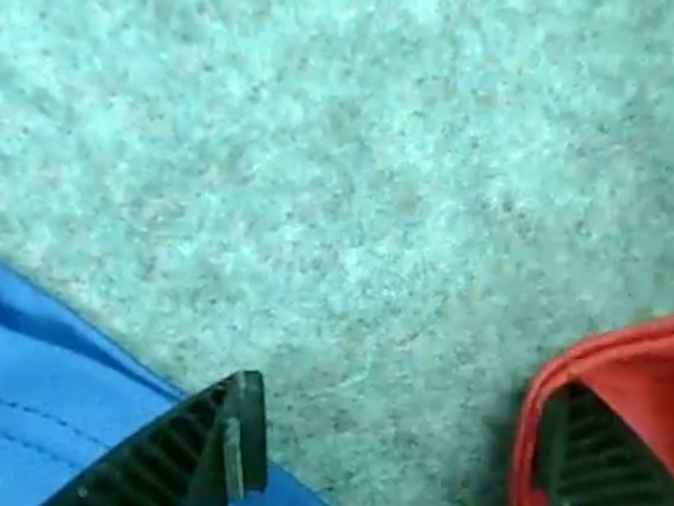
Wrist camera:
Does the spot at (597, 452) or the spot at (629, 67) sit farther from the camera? spot at (629, 67)
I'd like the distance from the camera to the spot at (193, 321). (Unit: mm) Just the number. 130
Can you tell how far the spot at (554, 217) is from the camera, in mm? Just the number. 133
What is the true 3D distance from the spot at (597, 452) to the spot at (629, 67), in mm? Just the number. 62
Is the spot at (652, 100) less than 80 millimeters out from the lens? no
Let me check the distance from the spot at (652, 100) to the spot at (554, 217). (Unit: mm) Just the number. 24
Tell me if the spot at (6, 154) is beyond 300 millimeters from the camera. no
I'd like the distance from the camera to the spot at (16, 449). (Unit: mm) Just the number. 120
